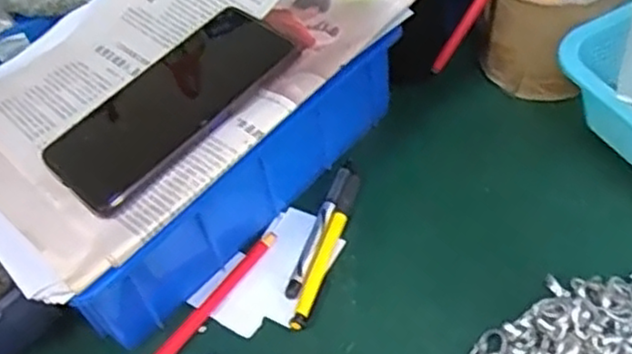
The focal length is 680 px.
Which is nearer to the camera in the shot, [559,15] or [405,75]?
[559,15]

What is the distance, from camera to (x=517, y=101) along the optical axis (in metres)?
0.541

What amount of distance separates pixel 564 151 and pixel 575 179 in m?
0.032

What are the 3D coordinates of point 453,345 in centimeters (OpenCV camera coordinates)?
(8.1, 9.9, 40.2)

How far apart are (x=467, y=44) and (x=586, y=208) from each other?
177 millimetres

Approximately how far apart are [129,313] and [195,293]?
4.9cm

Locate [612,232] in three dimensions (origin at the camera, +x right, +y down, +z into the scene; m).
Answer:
(0.190, 0.036, 0.438)

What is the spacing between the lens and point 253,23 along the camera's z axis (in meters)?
0.473

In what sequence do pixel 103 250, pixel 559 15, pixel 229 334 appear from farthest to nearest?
pixel 559 15 → pixel 229 334 → pixel 103 250

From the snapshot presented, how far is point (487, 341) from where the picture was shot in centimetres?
39.9

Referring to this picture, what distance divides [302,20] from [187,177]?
0.136m

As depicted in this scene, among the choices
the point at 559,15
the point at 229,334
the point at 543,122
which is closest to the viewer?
the point at 229,334

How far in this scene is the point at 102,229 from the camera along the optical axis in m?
0.388

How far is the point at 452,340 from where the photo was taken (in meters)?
0.403

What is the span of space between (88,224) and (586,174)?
1.082 ft

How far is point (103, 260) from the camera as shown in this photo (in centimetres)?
36.8

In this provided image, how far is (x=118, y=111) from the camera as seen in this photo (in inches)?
17.63

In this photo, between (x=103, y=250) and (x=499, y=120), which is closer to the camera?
(x=103, y=250)

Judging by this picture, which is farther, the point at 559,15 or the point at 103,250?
the point at 559,15

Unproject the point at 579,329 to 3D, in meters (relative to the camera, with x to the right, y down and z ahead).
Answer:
(0.144, 0.083, 0.372)

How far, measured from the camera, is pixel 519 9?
487 mm

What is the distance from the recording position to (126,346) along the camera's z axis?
0.434 metres

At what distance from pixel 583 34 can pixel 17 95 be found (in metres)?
0.388
